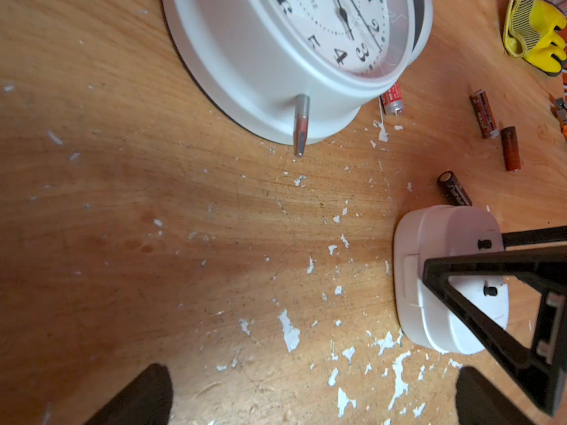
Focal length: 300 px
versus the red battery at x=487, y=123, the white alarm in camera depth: closer
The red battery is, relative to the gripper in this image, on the right.
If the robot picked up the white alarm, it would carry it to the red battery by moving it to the right in the frame.
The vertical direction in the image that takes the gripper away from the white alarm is down.
